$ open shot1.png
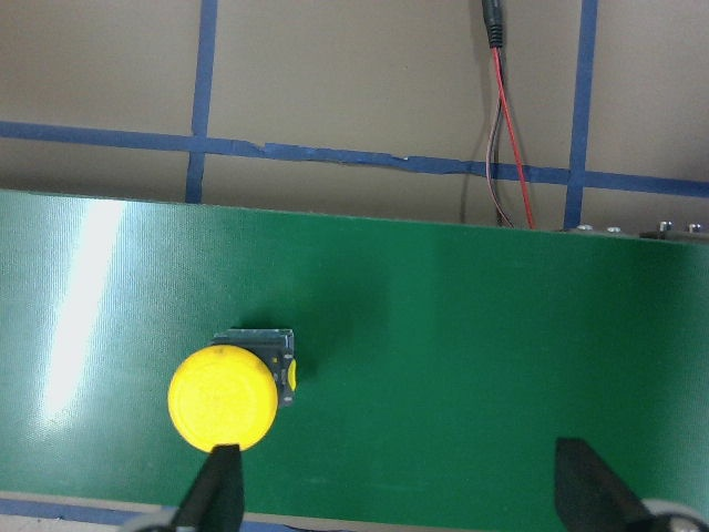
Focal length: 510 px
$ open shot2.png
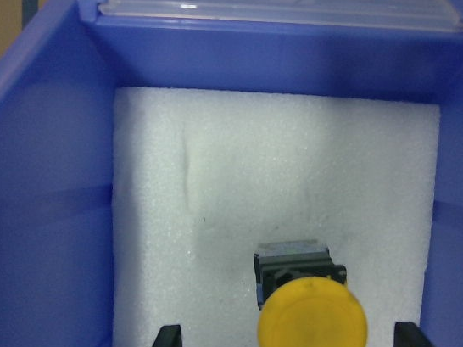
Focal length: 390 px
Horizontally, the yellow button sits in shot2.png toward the right.
